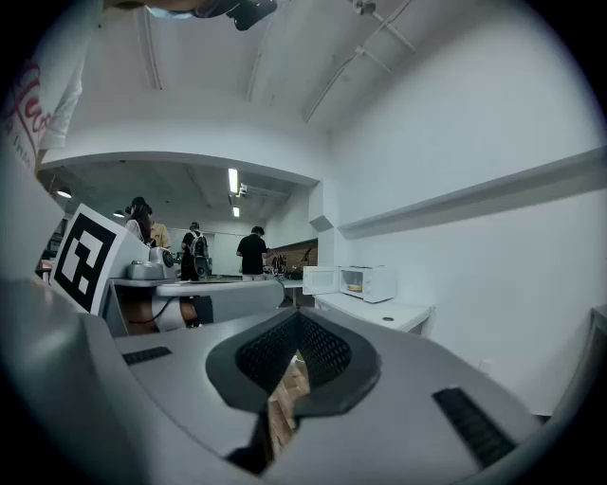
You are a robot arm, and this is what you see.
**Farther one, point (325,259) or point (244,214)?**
Point (244,214)

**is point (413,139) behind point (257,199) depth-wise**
No

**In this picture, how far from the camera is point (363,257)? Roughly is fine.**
1.6 meters

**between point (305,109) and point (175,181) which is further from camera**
Point (175,181)

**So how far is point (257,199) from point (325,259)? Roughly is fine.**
4.1 meters

